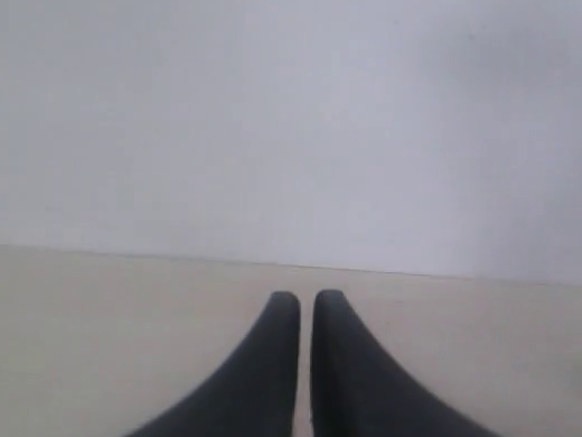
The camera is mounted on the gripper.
From where the picture was taken, the spot at pixel (391, 379) is about 78mm away.
Comparing how far the spot at pixel (428, 379) and the spot at pixel (544, 232) are from the camera, the nearer is the spot at pixel (428, 379).
Looking through the camera, the spot at pixel (510, 109) is about 548mm away.
From the lens, the spot at pixel (112, 420) is about 474mm away.
The spot at pixel (7, 182) has a depth from the camera of 624mm.
The spot at pixel (28, 344) lies at roughly 548mm from the camera.
